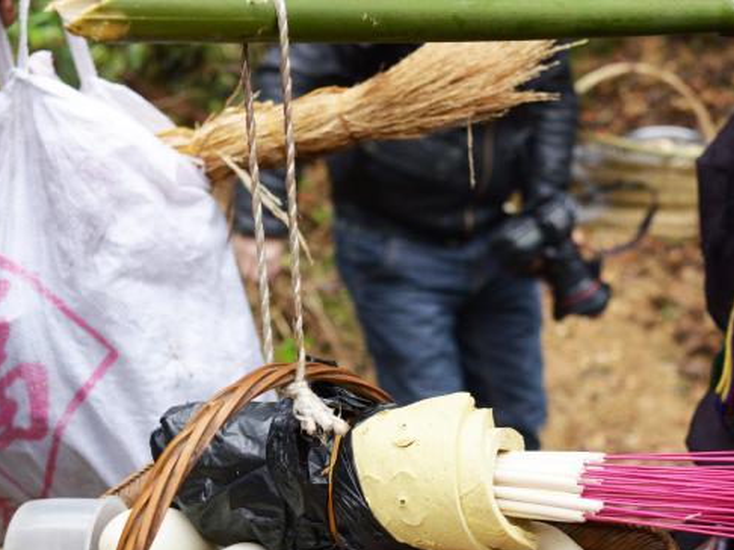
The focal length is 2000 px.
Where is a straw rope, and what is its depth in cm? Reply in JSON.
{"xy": [257, 209], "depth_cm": 101.0}
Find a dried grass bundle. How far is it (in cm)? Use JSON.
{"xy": [378, 105], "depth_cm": 137.6}
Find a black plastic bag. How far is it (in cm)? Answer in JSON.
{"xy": [277, 481], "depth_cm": 110.1}
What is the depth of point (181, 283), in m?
1.352
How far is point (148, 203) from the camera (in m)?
1.337
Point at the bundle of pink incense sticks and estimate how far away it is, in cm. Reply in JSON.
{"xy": [669, 490], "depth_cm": 104.7}
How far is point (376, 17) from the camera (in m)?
1.008
